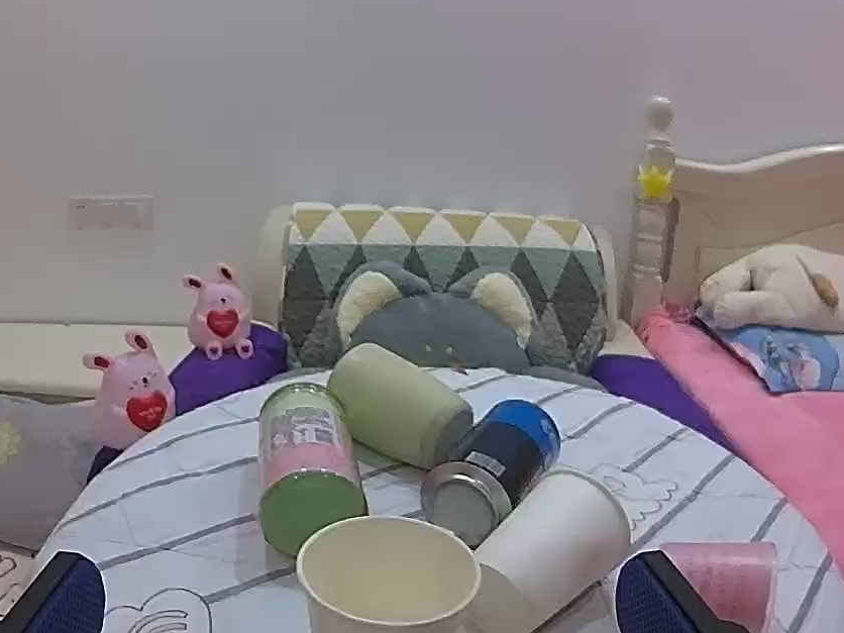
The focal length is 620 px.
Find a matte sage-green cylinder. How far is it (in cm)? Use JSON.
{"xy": [400, 408], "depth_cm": 45.0}
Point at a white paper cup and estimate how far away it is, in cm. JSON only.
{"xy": [389, 586], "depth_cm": 26.1}
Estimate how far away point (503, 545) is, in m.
0.297
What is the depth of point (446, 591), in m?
0.245
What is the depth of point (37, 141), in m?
1.335
